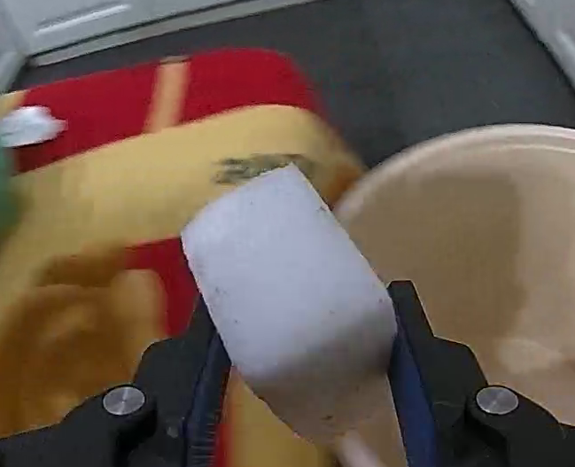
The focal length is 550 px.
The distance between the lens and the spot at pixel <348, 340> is 92 mm.
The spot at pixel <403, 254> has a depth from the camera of 385 mm.
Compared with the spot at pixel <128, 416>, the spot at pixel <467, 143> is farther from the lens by 273 mm.
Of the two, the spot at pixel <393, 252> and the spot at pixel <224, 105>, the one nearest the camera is the spot at pixel <224, 105>.
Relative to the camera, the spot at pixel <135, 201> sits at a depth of 281 mm.
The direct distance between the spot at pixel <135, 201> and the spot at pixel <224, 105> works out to 83 mm.
